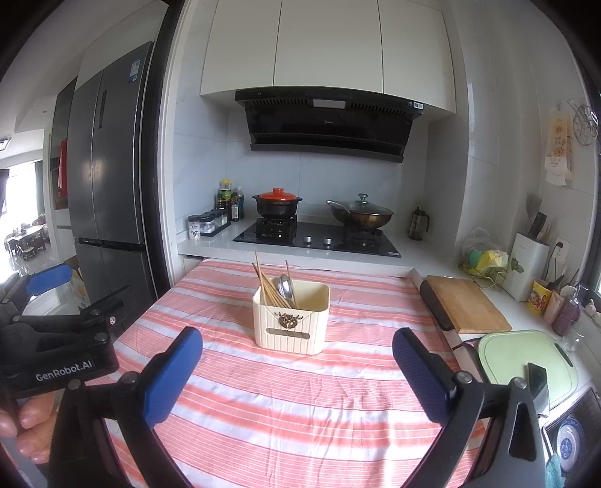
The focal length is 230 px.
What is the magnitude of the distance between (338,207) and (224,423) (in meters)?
0.935

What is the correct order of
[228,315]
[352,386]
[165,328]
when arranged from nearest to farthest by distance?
[352,386] → [165,328] → [228,315]

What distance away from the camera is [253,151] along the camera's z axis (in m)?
1.234

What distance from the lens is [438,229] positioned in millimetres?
1023

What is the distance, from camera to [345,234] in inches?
43.34

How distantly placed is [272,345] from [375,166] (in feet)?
3.859

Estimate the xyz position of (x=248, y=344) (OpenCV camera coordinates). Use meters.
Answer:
(-0.111, 0.199, 0.508)

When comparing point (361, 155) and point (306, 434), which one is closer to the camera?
point (306, 434)

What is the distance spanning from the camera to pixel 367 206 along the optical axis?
3.439 ft

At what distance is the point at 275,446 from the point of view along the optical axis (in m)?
0.282

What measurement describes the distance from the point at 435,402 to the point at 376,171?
4.535 feet

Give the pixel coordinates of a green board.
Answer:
(526, 360)

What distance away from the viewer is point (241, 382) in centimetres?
40.6

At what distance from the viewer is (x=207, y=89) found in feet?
2.766

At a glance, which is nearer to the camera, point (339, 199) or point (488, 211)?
point (488, 211)

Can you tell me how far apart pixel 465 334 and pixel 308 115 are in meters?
1.144

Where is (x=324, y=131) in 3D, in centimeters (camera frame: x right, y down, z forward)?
(14.7, -67.1, 107.2)

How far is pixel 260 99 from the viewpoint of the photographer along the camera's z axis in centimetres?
86.9
